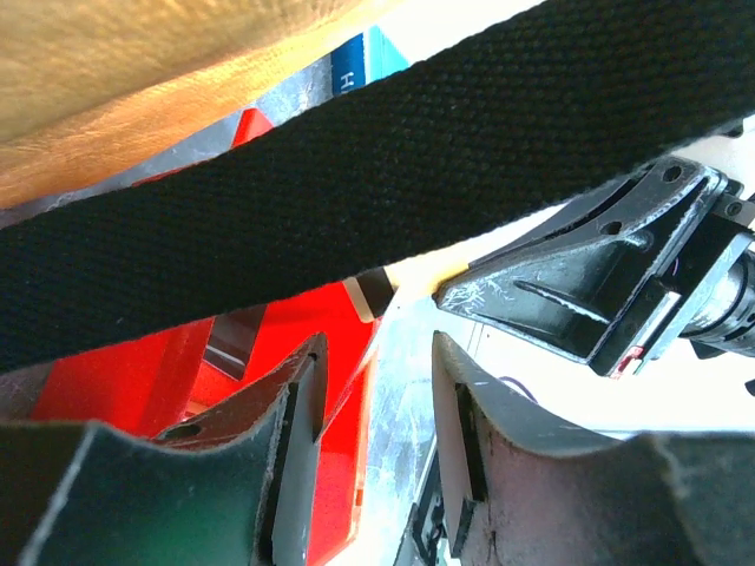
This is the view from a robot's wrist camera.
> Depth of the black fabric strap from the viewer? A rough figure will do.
Estimated at 66 mm.
